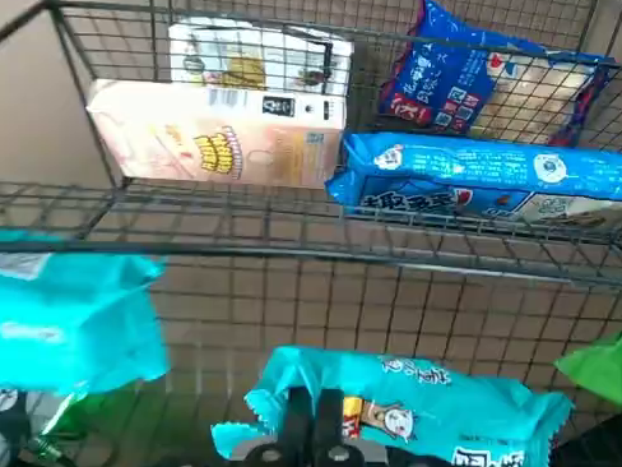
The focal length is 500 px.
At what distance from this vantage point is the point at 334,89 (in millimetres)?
441

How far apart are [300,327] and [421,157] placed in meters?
0.359

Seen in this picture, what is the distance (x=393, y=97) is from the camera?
1.505 feet

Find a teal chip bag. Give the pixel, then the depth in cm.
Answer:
(448,422), 14.4 cm

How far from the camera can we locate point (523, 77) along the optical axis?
16.74 inches

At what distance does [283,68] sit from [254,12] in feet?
0.251

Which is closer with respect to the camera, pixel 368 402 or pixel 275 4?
pixel 368 402

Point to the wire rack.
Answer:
[383,255]

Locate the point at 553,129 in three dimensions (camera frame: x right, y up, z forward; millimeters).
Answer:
(232, 99, 455)

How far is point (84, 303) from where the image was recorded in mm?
156

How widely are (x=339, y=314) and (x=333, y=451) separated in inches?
20.22

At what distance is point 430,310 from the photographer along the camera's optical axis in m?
0.609

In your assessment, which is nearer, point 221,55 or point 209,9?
point 221,55

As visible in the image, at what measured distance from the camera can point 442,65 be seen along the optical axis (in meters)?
0.422

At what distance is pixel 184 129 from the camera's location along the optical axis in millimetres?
314

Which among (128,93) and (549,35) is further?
(549,35)

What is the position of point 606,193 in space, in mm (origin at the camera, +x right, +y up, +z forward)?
(197, 27, 316)

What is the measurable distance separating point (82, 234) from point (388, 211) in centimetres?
20.3

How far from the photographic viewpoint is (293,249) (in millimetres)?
149
